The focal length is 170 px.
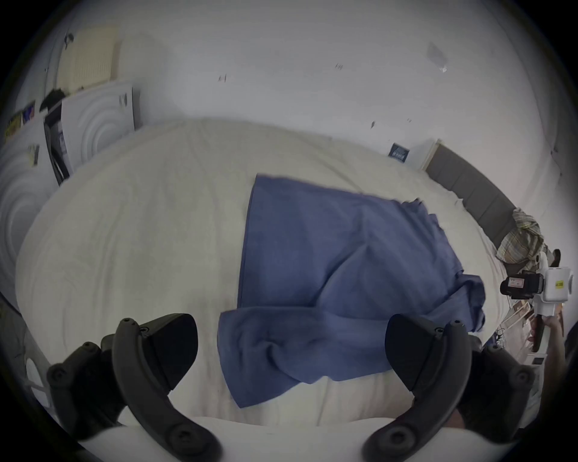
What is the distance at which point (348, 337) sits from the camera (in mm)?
181

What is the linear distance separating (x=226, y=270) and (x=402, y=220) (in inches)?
16.93

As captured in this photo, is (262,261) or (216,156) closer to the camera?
(262,261)

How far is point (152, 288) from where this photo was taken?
0.17m

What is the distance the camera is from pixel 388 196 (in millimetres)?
487

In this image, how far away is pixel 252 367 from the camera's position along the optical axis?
137 millimetres

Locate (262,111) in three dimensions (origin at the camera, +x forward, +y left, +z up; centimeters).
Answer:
(84.8, 16.2, 71.3)

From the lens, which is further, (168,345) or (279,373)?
(279,373)

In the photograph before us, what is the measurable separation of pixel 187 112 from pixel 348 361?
130.8 cm

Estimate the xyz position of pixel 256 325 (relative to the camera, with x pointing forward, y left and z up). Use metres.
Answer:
(0.170, 0.037, -0.105)

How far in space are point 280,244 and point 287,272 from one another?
4.7 centimetres

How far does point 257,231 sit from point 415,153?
1437 millimetres

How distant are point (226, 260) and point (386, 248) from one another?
0.29 m

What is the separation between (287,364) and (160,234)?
0.25 m

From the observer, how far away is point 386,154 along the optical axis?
1057 mm

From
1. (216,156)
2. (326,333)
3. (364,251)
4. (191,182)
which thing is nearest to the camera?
(326,333)

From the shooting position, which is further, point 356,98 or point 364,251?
point 356,98

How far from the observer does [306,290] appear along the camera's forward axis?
0.710ft

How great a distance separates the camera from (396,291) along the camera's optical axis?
24.7 centimetres

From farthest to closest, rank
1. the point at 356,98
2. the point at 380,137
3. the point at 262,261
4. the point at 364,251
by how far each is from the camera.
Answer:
the point at 380,137 → the point at 356,98 → the point at 364,251 → the point at 262,261

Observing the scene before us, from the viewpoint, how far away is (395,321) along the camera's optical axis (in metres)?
0.07

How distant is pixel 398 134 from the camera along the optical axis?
0.94 m

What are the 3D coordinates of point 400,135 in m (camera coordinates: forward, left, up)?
(0.940, -0.797, 0.693)
